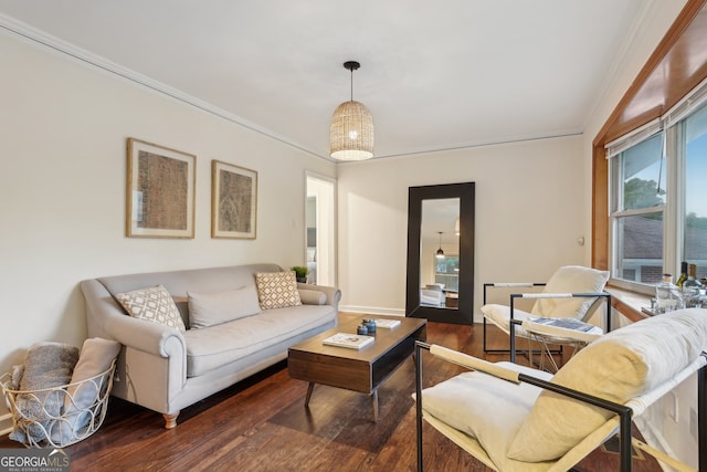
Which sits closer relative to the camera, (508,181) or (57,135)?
(57,135)

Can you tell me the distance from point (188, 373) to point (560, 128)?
14.7ft

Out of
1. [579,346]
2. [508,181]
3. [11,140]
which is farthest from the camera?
[508,181]

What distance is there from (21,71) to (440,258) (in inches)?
176

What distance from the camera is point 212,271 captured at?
3.40m

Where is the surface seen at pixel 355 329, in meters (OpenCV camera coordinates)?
(0.01, 0.73, 2.82)

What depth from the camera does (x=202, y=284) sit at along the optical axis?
3.21m

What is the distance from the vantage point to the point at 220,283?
11.0ft

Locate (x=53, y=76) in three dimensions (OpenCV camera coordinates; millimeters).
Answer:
(-1987, -1054, 2396)

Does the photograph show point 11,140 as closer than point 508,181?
Yes

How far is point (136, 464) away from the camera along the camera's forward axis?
1.80 m

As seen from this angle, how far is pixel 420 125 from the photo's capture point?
4.07 m

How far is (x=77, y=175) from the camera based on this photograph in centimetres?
253

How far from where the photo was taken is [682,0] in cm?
161

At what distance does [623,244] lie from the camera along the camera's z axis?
325cm

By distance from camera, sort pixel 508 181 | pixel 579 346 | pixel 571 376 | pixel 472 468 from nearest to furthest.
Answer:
pixel 571 376 < pixel 472 468 < pixel 579 346 < pixel 508 181

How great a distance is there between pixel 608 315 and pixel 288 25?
302cm

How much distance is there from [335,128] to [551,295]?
2071mm

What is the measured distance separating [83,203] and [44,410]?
1.34 metres

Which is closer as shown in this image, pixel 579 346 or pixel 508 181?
pixel 579 346

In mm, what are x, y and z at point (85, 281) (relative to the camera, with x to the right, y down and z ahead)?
(-1859, 314, 2510)

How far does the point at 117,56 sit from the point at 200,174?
1127 millimetres

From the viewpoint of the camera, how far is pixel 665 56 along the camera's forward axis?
6.04 ft
